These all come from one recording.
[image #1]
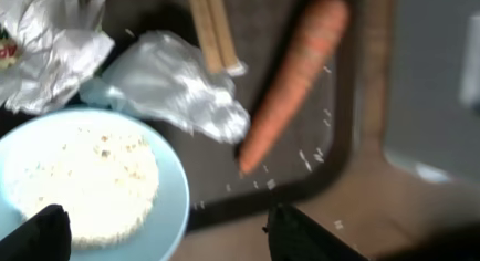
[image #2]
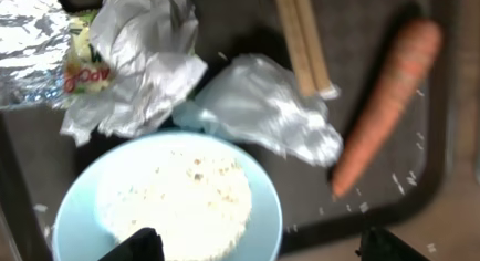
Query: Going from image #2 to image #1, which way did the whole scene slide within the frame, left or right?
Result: left
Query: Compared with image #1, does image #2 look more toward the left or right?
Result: left
